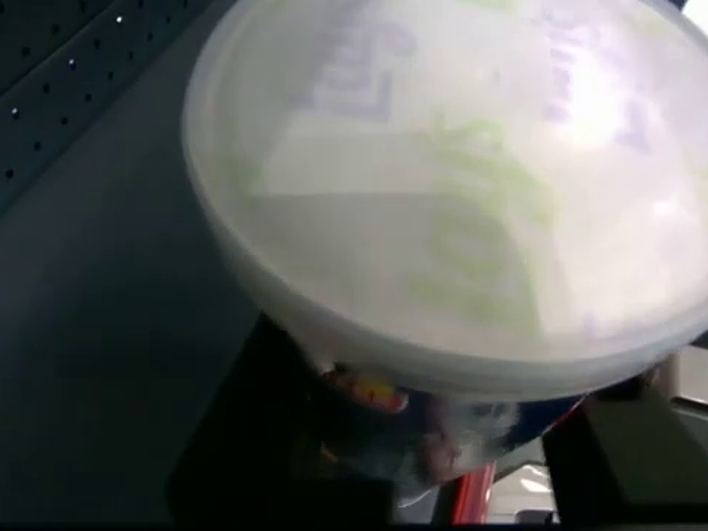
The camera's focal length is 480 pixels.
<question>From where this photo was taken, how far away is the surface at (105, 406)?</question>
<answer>232 millimetres</answer>
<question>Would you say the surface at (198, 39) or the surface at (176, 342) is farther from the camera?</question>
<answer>The surface at (198, 39)</answer>
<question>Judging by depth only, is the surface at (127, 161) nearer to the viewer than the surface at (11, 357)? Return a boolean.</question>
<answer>False</answer>
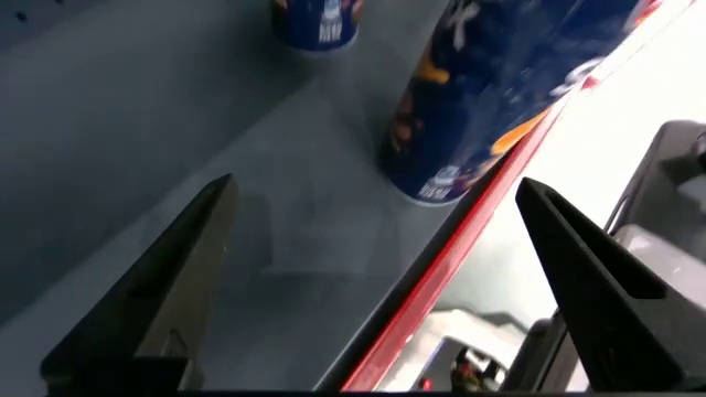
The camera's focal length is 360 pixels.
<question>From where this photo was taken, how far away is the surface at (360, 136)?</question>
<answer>240 millimetres</answer>
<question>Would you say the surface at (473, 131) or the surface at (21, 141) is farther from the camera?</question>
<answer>The surface at (21, 141)</answer>
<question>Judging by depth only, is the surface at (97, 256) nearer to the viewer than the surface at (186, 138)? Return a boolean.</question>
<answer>True</answer>
